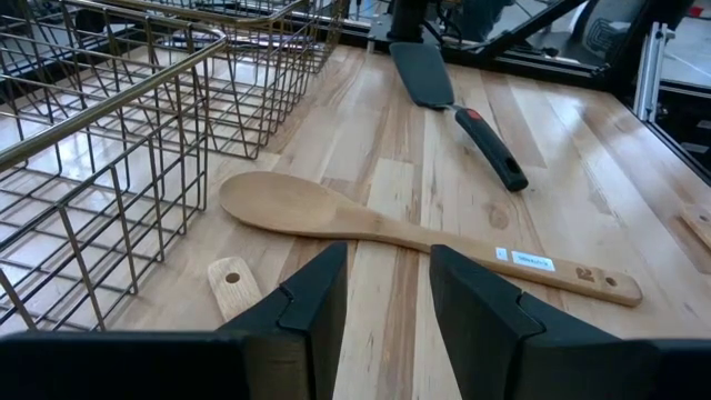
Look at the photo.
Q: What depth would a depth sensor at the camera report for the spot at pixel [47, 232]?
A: approx. 24.0 cm
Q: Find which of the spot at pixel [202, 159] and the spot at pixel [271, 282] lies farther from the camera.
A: the spot at pixel [202, 159]
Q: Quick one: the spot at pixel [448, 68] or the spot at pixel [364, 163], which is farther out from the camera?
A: the spot at pixel [448, 68]
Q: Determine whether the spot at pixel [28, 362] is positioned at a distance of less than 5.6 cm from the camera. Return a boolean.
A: true
